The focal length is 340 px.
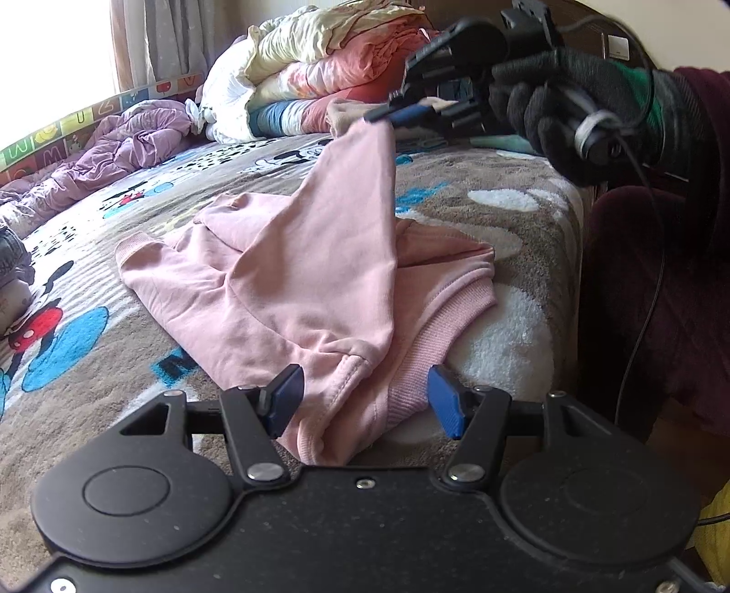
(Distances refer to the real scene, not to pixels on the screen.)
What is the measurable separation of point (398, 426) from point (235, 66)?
3.816 feet

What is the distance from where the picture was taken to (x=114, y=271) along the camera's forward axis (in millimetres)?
311

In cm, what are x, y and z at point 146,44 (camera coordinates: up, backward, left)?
(129.0, -111.3, 114.2)

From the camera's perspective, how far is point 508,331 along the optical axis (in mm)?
194

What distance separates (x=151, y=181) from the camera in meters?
0.744

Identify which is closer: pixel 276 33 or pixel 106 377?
pixel 106 377

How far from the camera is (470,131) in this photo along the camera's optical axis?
0.277 meters

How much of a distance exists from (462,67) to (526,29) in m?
0.066

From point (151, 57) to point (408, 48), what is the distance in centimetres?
144.1

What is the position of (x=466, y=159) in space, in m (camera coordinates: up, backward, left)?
(0.204, -0.474, -0.151)

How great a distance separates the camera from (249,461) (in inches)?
2.38

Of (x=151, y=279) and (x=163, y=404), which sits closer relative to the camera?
(x=163, y=404)

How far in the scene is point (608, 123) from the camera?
0.148 metres

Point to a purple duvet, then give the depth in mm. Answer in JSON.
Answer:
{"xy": [127, 146], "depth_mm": 1072}

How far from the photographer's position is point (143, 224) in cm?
43.1

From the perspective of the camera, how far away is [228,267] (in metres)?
0.260

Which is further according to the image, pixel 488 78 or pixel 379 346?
pixel 488 78

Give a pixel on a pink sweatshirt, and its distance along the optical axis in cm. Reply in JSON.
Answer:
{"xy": [293, 283], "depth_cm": 20.3}

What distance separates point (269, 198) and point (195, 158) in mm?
780
